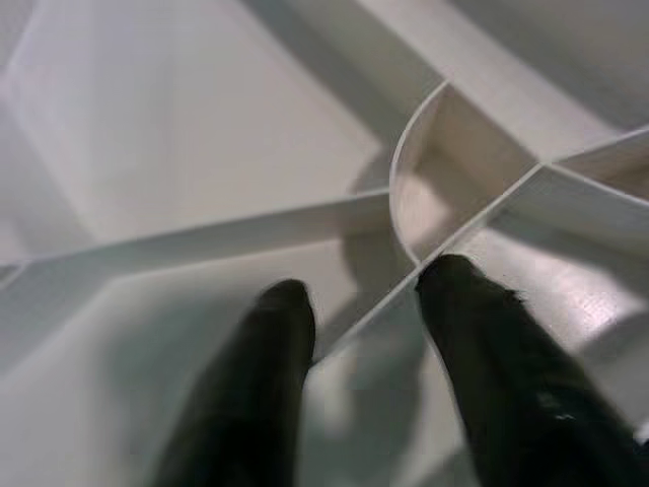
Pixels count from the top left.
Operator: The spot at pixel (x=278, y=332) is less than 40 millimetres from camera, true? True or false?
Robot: false
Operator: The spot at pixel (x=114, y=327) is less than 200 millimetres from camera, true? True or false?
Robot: true
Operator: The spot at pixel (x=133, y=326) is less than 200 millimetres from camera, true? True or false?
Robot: true
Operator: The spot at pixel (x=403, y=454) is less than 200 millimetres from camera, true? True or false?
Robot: true
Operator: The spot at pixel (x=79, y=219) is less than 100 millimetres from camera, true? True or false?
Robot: false
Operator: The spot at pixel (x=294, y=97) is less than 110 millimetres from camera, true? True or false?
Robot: false
